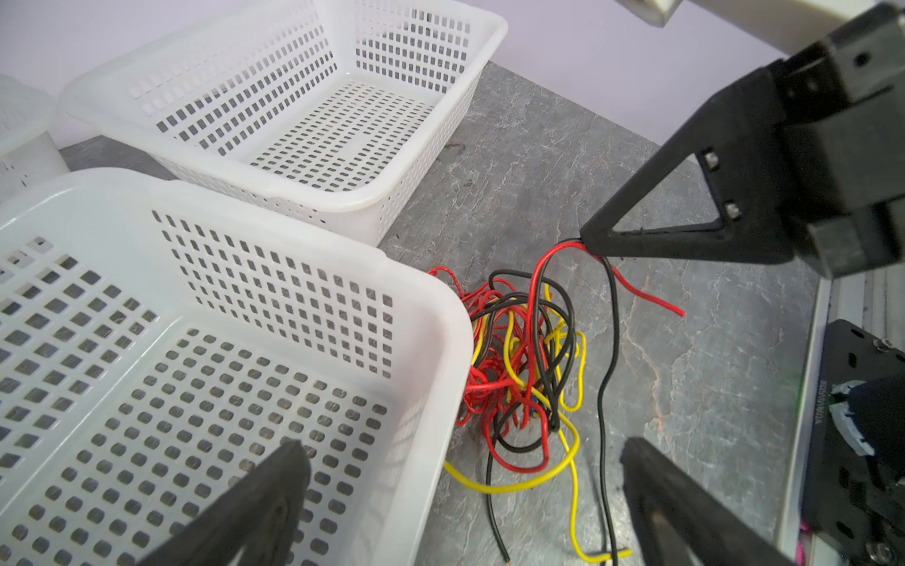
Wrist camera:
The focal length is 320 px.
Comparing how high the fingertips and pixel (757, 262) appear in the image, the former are lower.
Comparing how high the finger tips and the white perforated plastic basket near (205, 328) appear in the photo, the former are lower.
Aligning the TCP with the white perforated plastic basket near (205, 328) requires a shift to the left.
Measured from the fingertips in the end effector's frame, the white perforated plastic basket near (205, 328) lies 0.192 m to the left, 0.054 m down and 0.142 m forward.
